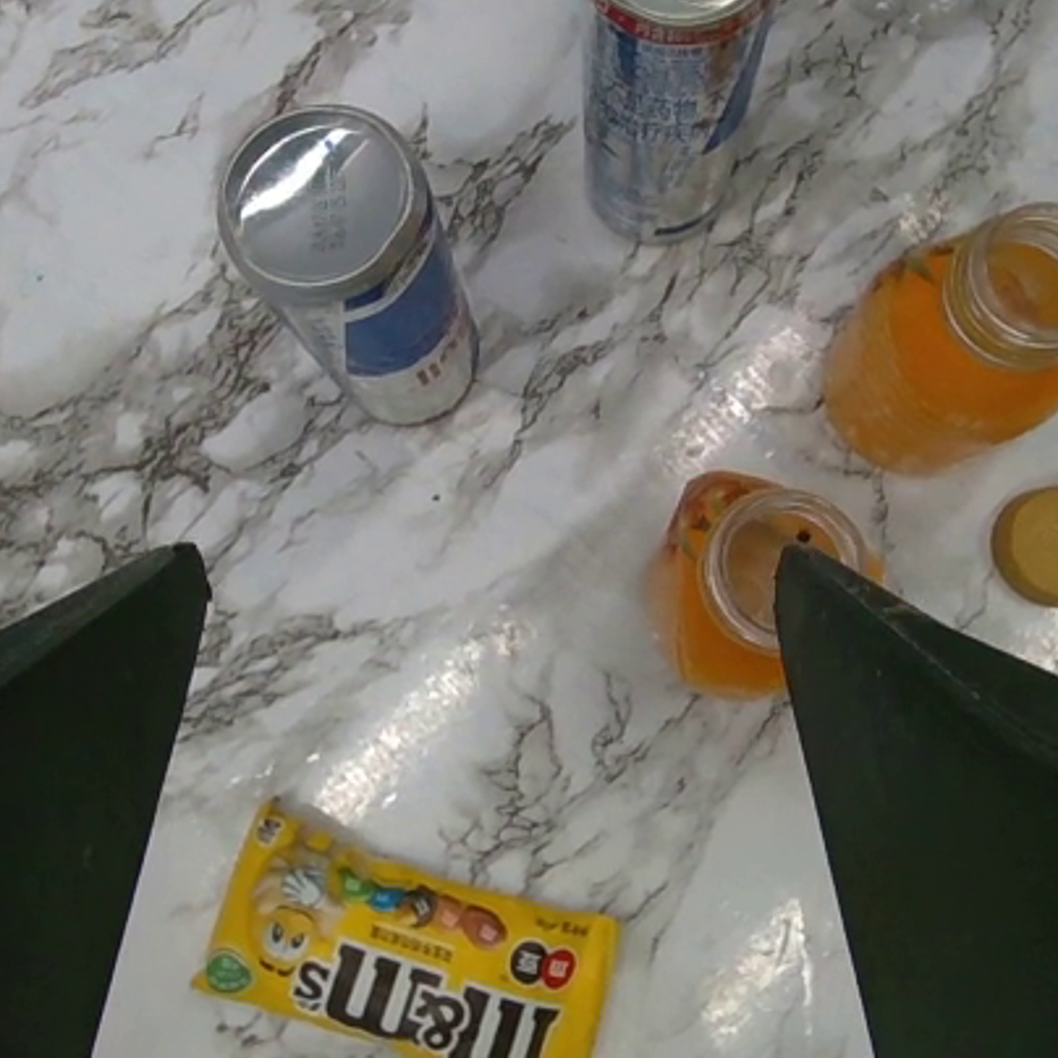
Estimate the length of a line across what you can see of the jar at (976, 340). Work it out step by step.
Actual span: about 6.0 cm
Opposite edges: (934, 244), (1018, 436)
Apparent span = sqrt((1018 - 934)^2 + (436 - 244)^2) = 210 px
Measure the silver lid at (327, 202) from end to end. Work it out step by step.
Actual span: about 5.0 cm
Opposite edges: (218, 202), (425, 202)
Apparent span = 425 - 218 = 207 px
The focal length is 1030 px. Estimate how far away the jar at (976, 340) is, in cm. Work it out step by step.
Distance from the camera = focal length * actual span / apparent span = 1030 * 6.0 / 210 = 29.4 cm
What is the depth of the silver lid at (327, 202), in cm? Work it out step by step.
Distance from the camera = focal length * actual span / apparent span = 1030 * 5.0 / 207 = 24.9 cm
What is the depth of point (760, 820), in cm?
33.5
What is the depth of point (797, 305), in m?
0.372
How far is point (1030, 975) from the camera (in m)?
0.076
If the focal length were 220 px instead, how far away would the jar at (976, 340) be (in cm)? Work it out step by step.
Distance from the camera = focal length * actual span / apparent span = 220 * 6.0 / 210 = 6.3 cm
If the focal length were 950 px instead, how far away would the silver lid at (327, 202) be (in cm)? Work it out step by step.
Distance from the camera = focal length * actual span / apparent span = 950 * 5.0 / 207 = 22.9 cm
